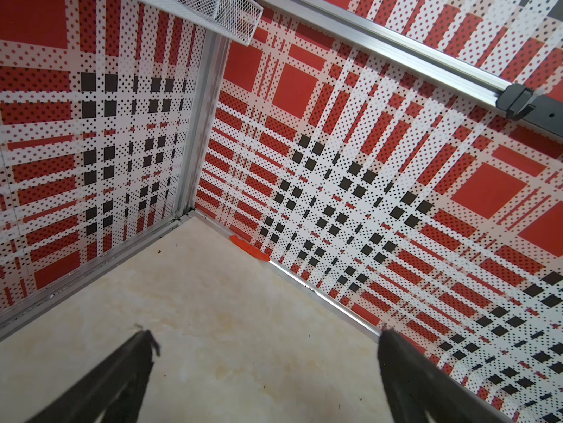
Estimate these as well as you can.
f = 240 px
What's the length of the vector from the surface at column 65, row 58 to the surface at column 247, row 230?
Answer: 17.8 in
Tell me the distance from the viewpoint to the surface at column 344, row 342.
Answer: 19.4 in
is the surface at column 170, row 99 closer than 10 in to the camera
Answer: no
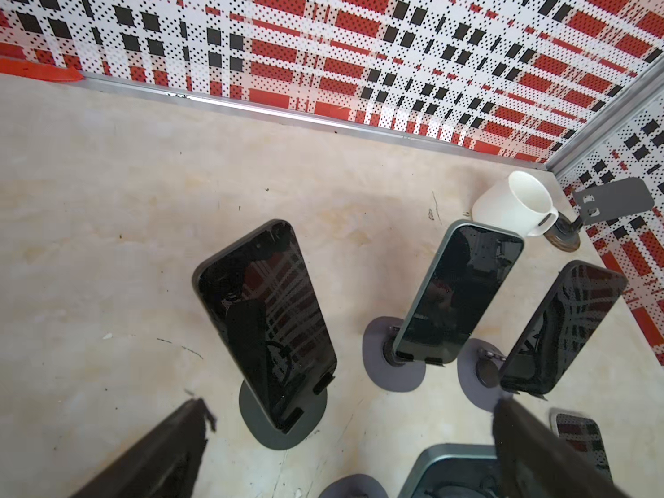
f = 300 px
What's the length of the vector from the surface at column 500, row 57 to the surface at column 516, row 409?
Answer: 23.7 in
Tell me the distance from the viewpoint to the surface at column 510, row 45.
Answer: 19.3 in
is the surface at column 516, row 409 closer than 8 in to the camera
Answer: yes
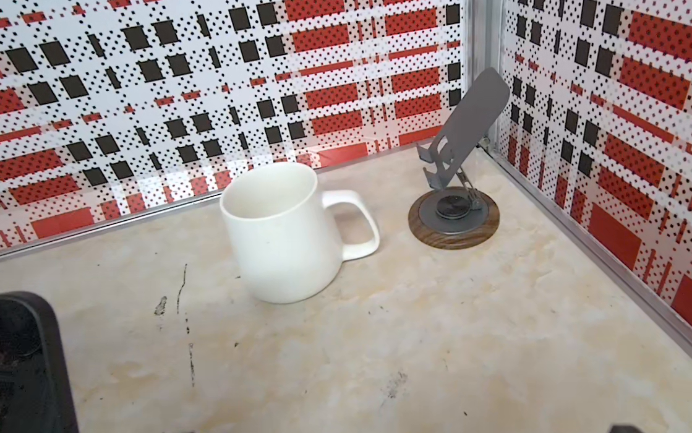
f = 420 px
What's the length of the vector from the surface at column 488, row 342 to the surface at column 517, row 427?
Answer: 2.5 in
Tell me the distance from the viewpoint to the surface at column 279, row 23.
Answer: 19.9 in
is the surface at column 517, row 427 closer than 7 in to the camera
Answer: no
